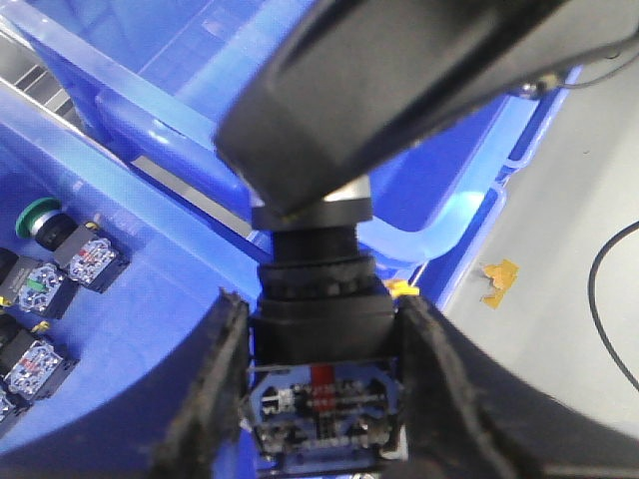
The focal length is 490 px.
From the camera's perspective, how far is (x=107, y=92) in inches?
10.85

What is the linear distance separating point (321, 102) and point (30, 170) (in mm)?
333

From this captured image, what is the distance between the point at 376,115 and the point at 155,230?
0.18 m

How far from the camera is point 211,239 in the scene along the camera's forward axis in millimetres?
233

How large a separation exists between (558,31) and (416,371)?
0.07 m

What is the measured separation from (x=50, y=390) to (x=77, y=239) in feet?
0.35

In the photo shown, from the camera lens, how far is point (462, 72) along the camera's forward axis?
88mm

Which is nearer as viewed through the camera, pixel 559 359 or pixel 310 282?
pixel 310 282

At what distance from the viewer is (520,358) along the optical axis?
50.12 inches

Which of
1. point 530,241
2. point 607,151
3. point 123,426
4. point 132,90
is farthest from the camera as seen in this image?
point 607,151

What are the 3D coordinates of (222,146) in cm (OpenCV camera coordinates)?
(-2.0, -1.4, 9.7)

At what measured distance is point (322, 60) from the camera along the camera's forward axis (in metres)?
0.09

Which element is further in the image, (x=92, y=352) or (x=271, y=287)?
(x=92, y=352)

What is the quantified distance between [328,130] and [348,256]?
0.04 meters

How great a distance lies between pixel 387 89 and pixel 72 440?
0.232 feet

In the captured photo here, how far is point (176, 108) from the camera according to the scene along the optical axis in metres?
0.26

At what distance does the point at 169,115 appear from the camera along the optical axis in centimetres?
25.8

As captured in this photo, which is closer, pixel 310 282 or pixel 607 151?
pixel 310 282

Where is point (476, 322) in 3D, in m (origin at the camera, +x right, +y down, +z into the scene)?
(0.420, 0.284, 1.323)

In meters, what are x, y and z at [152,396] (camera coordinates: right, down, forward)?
(-0.026, 0.027, 0.075)

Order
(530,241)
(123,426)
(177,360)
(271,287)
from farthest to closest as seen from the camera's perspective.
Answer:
(530,241), (271,287), (177,360), (123,426)

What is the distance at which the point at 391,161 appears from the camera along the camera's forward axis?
1.499 feet

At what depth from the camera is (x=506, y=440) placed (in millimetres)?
64
